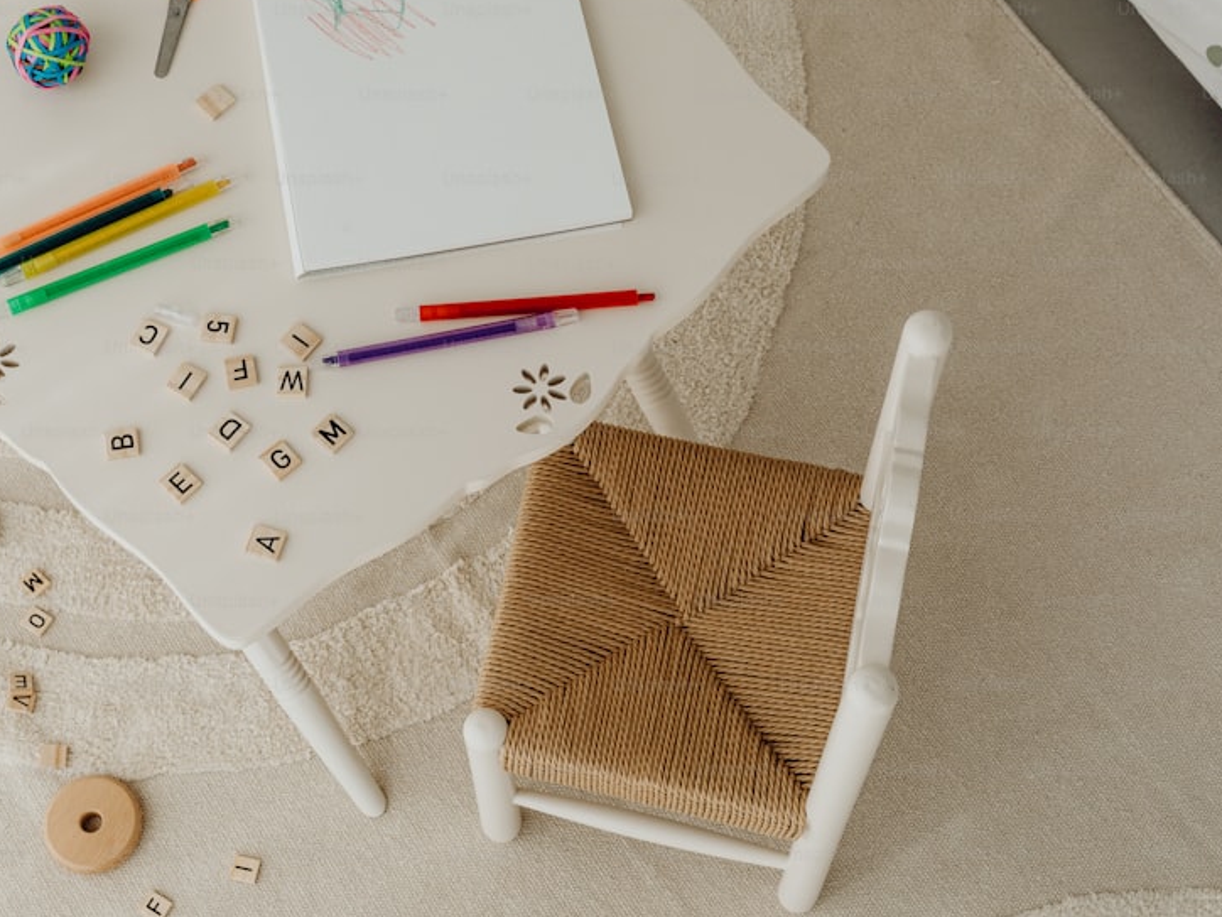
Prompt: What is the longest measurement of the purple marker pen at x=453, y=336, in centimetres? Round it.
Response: 14 cm.

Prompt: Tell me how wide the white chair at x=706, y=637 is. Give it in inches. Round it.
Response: 10 in.

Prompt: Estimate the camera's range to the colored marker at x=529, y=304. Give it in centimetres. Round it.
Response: 118 cm.

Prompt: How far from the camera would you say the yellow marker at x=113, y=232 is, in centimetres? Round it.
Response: 122 cm.

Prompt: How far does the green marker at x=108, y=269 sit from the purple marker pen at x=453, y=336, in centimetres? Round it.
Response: 20 cm.

